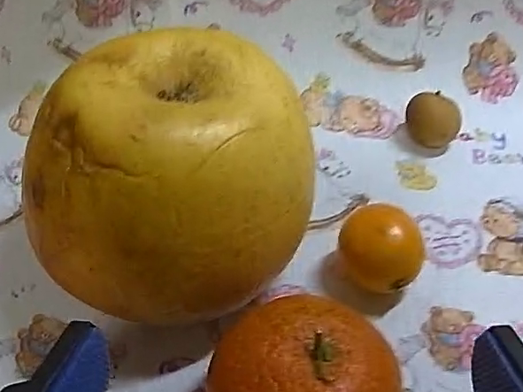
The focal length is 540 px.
If you scanned the image starting at its right edge, which would you reach last, the small orange tomato at (380, 249) or the yellow pomelo-like fruit at (168, 176)?
Answer:
The yellow pomelo-like fruit
If the yellow pomelo-like fruit at (168, 176) tows the big orange at (304, 388) behind it, which way is the pair heading in the image, left or right?
Answer:
Left
If pixels are streamed from the bottom row upward, does the small orange tomato at (380, 249) arrive before the yellow pomelo-like fruit at (168, 176)?
Answer:
Yes
